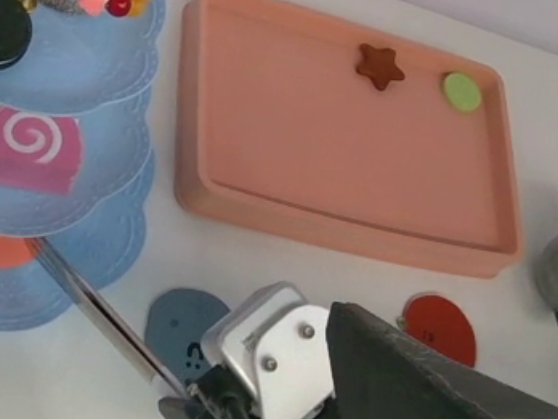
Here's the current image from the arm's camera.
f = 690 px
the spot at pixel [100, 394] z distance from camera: 0.49 metres
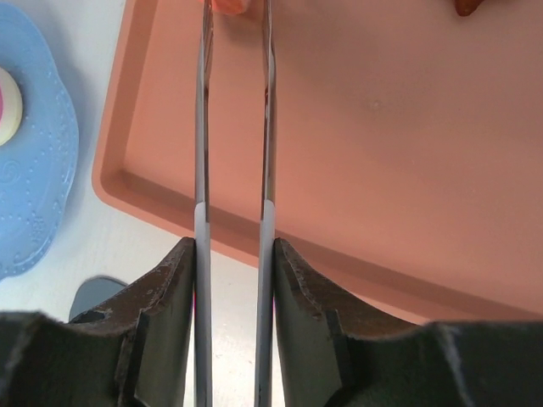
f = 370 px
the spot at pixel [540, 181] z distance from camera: 0.21 metres
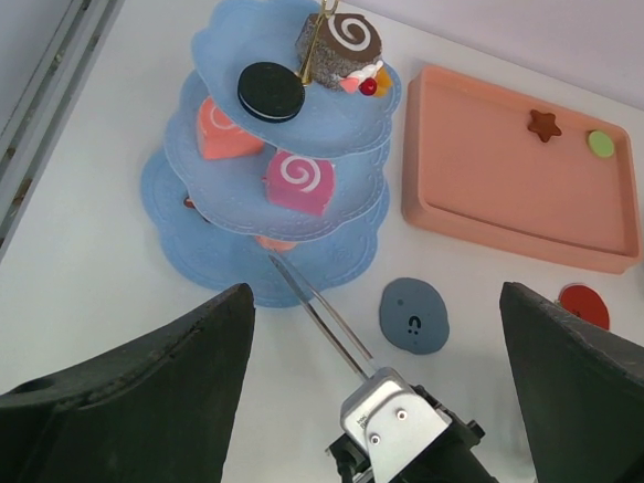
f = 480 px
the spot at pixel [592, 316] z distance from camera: 0.58 metres
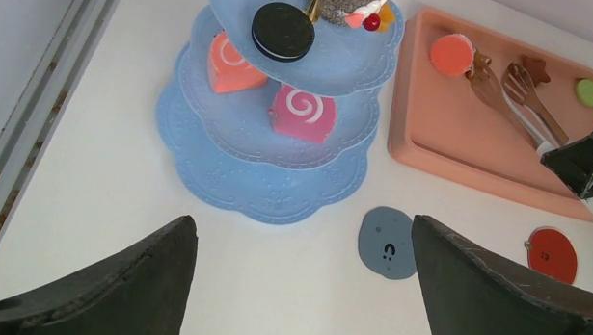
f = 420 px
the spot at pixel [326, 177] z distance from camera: 0.50 metres
